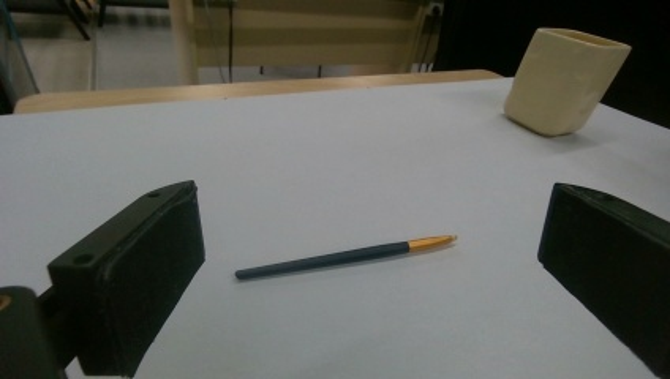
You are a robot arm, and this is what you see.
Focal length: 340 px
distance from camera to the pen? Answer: 21.3 cm
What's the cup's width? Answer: 10.2 cm
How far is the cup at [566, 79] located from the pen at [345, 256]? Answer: 34.9 cm
